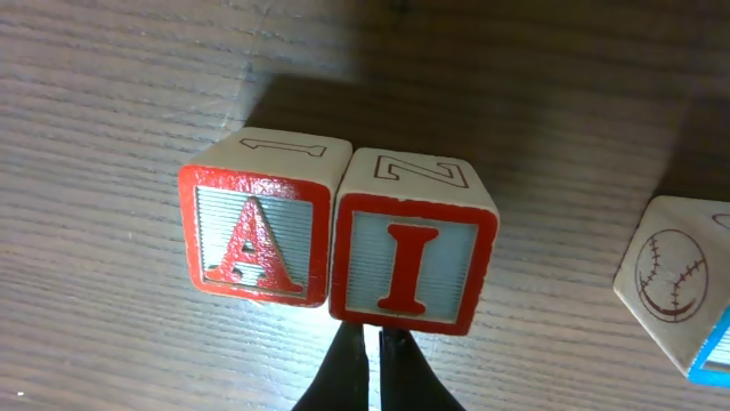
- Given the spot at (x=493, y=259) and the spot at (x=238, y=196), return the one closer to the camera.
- The spot at (x=238, y=196)
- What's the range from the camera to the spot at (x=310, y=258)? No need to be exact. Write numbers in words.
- Seven centimetres
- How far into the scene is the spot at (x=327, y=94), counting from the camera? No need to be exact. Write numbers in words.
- Nine centimetres
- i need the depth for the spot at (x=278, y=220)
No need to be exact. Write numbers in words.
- Seven centimetres
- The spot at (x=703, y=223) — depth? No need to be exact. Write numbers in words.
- Eight centimetres
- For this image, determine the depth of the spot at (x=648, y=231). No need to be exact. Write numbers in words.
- Nine centimetres
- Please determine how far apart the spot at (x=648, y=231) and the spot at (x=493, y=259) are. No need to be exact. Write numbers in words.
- Four centimetres
